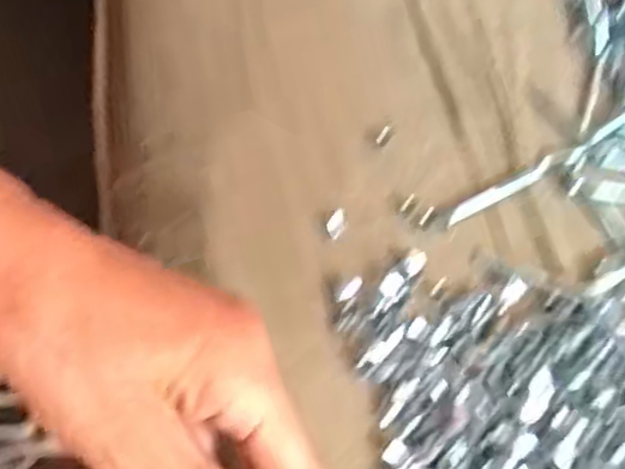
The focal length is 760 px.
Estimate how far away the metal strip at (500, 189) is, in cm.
36.7
